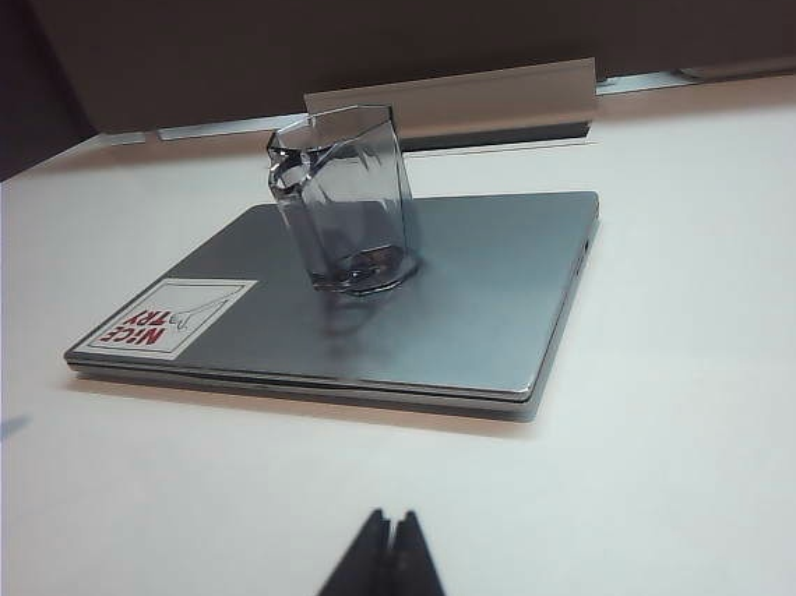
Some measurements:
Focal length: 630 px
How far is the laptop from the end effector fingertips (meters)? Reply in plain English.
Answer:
Distance is 0.254 m.
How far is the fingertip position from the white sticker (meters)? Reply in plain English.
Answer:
0.388 m away.
